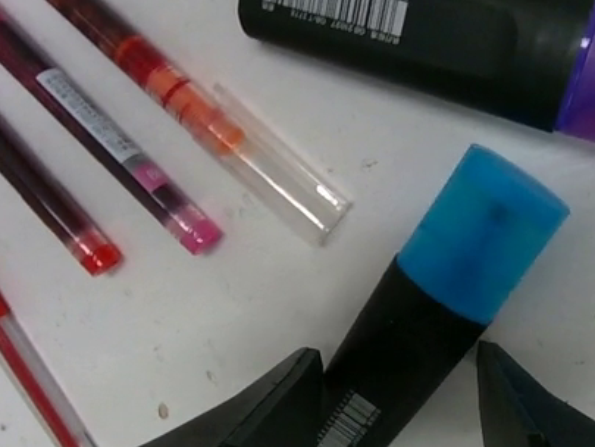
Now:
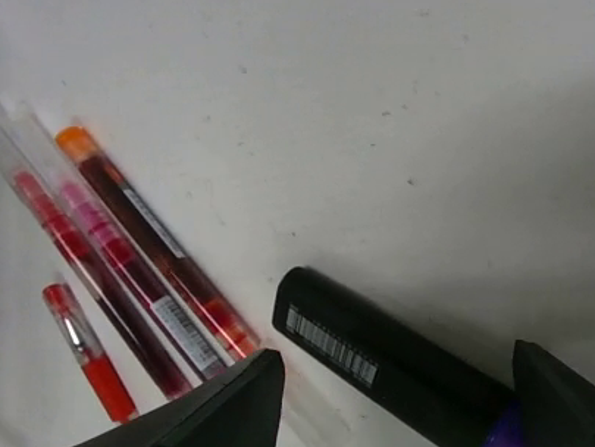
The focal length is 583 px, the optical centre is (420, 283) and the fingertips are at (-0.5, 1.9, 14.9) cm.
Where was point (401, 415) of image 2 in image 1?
[442, 82]
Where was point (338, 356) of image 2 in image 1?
[346, 13]
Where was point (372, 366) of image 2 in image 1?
[400, 3]
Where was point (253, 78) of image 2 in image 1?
out of view
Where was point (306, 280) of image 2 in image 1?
out of view
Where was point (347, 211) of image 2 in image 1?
out of view
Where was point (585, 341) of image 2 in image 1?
out of view
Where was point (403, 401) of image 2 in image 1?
[451, 40]
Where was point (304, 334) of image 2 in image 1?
[292, 2]
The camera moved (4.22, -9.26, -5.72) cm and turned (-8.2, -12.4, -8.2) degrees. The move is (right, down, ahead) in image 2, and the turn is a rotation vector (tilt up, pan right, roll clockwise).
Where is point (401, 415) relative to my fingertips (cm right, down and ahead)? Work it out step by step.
Same point in image 1: (442, 82)
Lens distortion: small
Without the rotation = (442, 82) rotated by (8.2, 12.4, 8.2) degrees = (615, -12)
Shift in y = -12 − 415 = -427 px
Pixels from centre = -12 − 283 = -295 px
Depth = (focal length × move down − pixels from centre × move ahead) / shift = (583 × (-9.26) − (-295) × (-5.72)) / (-427) = (-5398.58 − 1687.4) / (-427) = -7085.98 / (-427) = 16.6 cm
Right of the camera = (x − centre x) × depth / focal length = (401 − 420) × 16.6 / 583 = -0.5 cm
Down from the camera = (y − centre y) × depth / focal length = (415 − 283) × 16.6 / 583 = 3.8 cm
Offset = (right, down, depth) − fingertips = (-0.5, 3.8, 16.6) − (-0.5, 1.9, 14.9) = (0.0, 1.9, 1.7) cm
Between the fingers? no
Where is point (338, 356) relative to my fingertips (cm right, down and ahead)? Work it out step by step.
Same point in image 1: (346, 13)
Lens distortion: small
Without the rotation = (346, 13) rotated by (8.2, 12.4, 8.2) degrees = (521, -97)
Shift in y = -97 − 356 = -453 px
Pixels from centre = -97 − 283 = -380 px
Depth = (focal length × move down − pixels from centre × move ahead) / shift = (583 × (-9.26) − (-380) × (-5.72)) / (-453) = (-5398.58 − 2173.6) / (-453) = -7572.18 / (-453) = 16.7 cm
Right of the camera = (x − centre x) × depth / focal length = (338 − 420) × 16.7 / 583 = -2.3 cm
Down from the camera = (y − centre y) × depth / focal length = (356 − 283) × 16.7 / 583 = 2.1 cm
Offset = (right, down, depth) − fingertips = (-2.3, 2.1, 16.7) − (-0.5, 1.9, 14.9) = (-1.8, 0.2, 1.8) cm
Between the fingers? maybe
